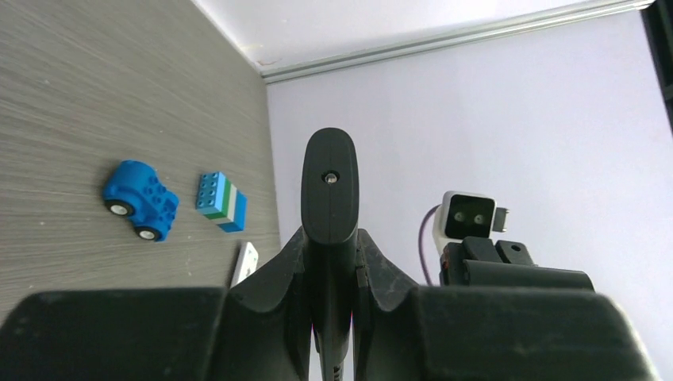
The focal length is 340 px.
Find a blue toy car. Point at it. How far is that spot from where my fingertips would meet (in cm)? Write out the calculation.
Where the fingertips would meet: pixel (329, 233), depth: about 14.9 cm
Blue toy car: pixel (139, 198), depth: about 36.8 cm
Forward = object depth - fingertip depth = 36.8 - 14.9 = 21.9 cm
Right of the fingertips: about -21.0 cm
Down from the fingertips: about -1.0 cm
Distance = sqrt(forward^2 + right^2 + down^2) = sqrt(21.9^2 + (-21.0)^2 + (-1.0)^2) = 30.4 cm
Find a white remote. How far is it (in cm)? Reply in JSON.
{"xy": [248, 257], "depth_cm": 62.5}
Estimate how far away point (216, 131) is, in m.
0.619
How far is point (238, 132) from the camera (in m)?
0.713
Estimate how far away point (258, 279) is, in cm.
8.5
